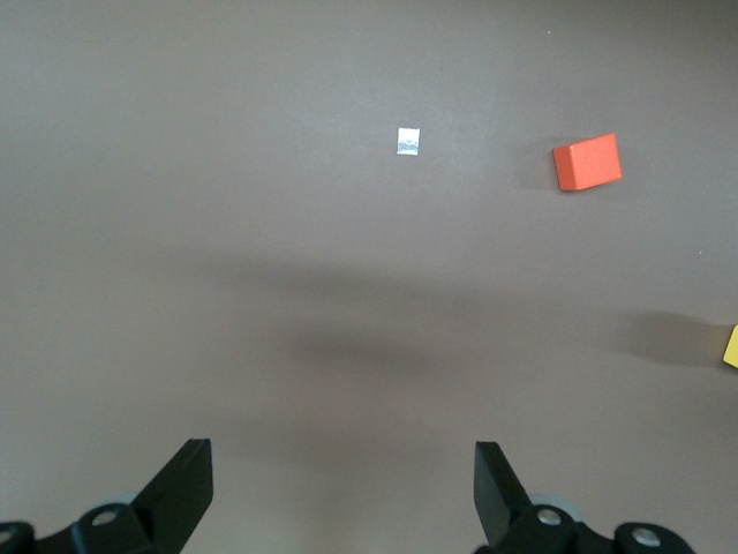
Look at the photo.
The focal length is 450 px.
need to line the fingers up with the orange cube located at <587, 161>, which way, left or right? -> Right
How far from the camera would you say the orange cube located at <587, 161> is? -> About 46.8 cm
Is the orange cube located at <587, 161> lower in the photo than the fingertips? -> No
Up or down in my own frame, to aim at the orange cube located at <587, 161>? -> Up
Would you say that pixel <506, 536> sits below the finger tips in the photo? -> Yes
